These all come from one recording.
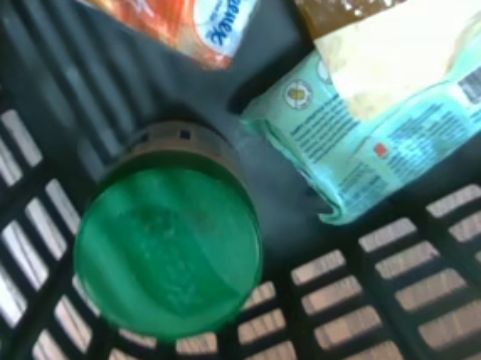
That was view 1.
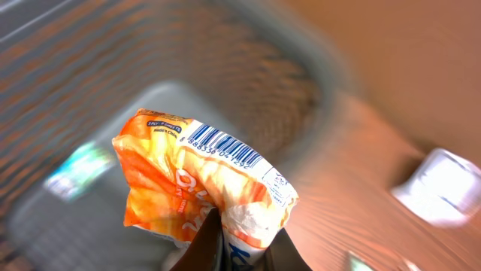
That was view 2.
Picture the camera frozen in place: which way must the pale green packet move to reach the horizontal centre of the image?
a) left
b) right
b
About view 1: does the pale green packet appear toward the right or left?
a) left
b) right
b
